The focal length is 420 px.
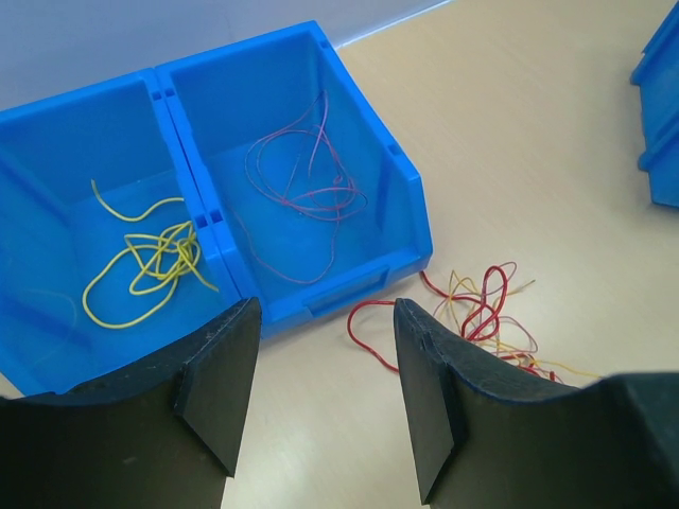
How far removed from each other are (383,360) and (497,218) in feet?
0.602

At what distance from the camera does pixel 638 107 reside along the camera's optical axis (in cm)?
47.9

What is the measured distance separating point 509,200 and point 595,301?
0.408ft

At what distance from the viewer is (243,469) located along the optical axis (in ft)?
1.025

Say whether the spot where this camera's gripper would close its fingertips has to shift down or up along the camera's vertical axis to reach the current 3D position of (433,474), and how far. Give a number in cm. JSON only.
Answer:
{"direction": "down", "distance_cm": 3.0}

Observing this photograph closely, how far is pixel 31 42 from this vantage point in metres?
0.360

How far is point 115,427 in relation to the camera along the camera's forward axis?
0.057 metres

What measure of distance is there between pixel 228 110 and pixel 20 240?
0.700 ft

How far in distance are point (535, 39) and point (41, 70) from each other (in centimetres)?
56.4

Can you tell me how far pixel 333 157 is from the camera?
1.456 ft

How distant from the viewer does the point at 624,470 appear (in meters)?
0.035

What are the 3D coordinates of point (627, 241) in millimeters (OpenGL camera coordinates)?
(276, 19, -398)

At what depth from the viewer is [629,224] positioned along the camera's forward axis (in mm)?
407

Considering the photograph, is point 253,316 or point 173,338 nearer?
point 253,316

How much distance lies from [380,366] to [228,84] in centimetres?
29.4

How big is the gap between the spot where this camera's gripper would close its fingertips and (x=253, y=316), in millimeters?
26

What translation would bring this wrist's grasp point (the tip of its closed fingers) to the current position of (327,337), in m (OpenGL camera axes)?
(-0.007, -0.050, -0.209)

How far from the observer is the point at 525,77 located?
1.654ft

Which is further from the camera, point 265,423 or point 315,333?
point 315,333

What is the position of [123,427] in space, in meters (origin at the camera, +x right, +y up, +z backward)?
(-0.031, -0.024, -0.059)

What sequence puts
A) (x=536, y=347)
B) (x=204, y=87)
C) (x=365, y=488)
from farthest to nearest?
(x=204, y=87) → (x=536, y=347) → (x=365, y=488)

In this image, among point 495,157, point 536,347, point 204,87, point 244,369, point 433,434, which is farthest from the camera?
point 495,157

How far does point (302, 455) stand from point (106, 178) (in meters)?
0.324

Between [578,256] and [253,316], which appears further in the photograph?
[578,256]

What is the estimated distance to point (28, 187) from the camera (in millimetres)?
357

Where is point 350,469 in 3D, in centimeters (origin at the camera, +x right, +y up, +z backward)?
(0.6, -15.8, -31.2)

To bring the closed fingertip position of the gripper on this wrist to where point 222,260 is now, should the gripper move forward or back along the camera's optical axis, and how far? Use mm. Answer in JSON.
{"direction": "forward", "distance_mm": 125}
